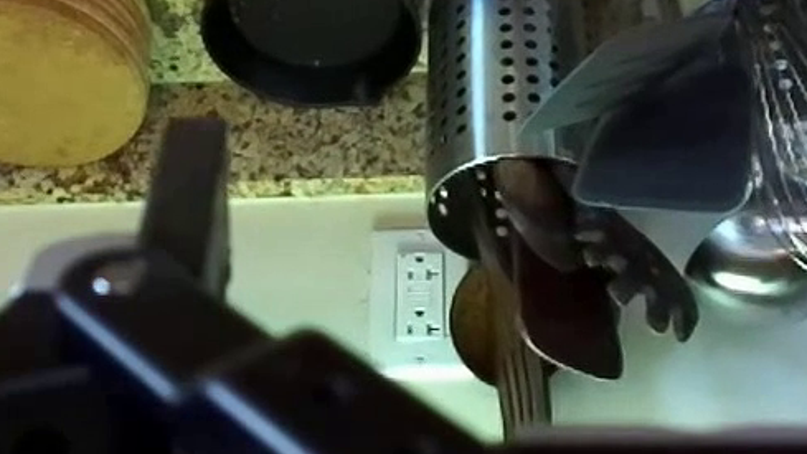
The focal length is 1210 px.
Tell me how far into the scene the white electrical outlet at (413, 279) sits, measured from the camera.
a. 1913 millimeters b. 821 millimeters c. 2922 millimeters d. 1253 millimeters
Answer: b. 821 millimeters
